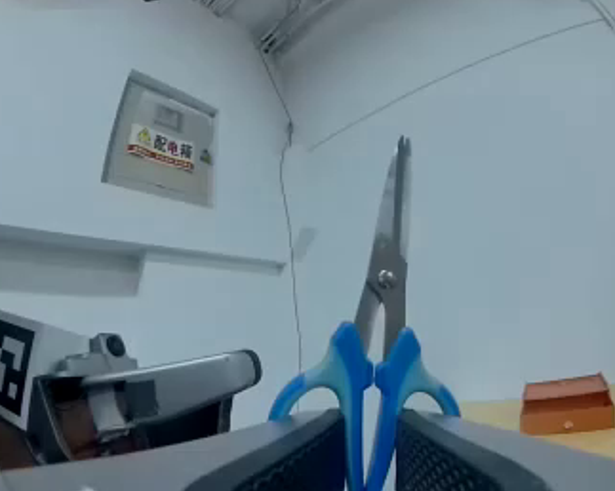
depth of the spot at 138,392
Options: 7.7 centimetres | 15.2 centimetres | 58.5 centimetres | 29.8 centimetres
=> 15.2 centimetres
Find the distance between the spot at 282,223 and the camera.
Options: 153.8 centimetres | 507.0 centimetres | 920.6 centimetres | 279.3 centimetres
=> 153.8 centimetres
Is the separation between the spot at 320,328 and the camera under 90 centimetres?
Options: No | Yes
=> No
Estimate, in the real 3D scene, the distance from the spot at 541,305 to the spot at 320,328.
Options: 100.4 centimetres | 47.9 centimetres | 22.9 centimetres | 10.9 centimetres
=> 100.4 centimetres
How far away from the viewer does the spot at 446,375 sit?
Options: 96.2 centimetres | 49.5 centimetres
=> 96.2 centimetres
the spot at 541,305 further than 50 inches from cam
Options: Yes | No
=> No
